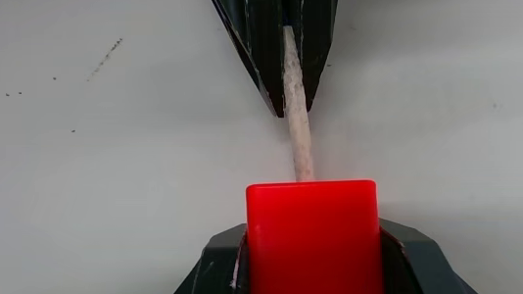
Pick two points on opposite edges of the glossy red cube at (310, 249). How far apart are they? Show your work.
Real size ≈ 2.8 cm
Opposite edges: (248, 252), (380, 246)
Size in the image = sqrt((380 - 248)^2 + (252 - 246)^2) = 132 px
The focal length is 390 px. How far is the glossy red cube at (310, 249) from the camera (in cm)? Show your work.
Depth = focal length * real size / size in the image = 390 * 2.8 / 132 = 8.3 cm
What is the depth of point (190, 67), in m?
0.117
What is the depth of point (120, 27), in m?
0.122
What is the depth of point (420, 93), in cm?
11.1
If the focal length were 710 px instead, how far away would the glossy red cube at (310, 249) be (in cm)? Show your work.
Depth = focal length * real size / size in the image = 710 * 2.8 / 132 = 15.1 cm
